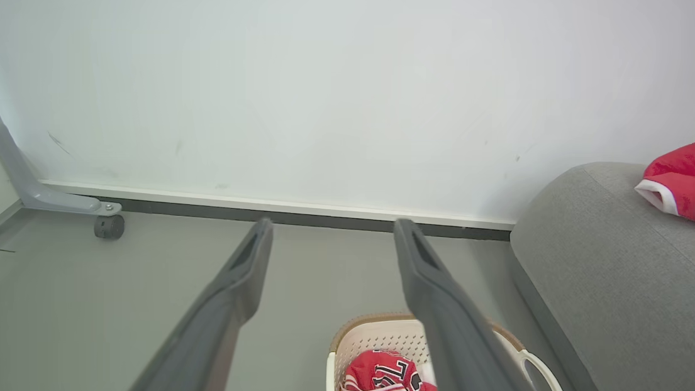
**Question:** Give me the difference in range between point (75, 153) and point (591, 346), the first being farther.
**Answer:** It's 0.157 metres deeper.

**Question:** Give me the difference in range between point (321, 222) and point (621, 310), the first being farther.
**Answer:** It's 0.346 metres deeper.

**Question:** Point (453, 185) — depth?
**Answer:** I'd say 0.745 metres.

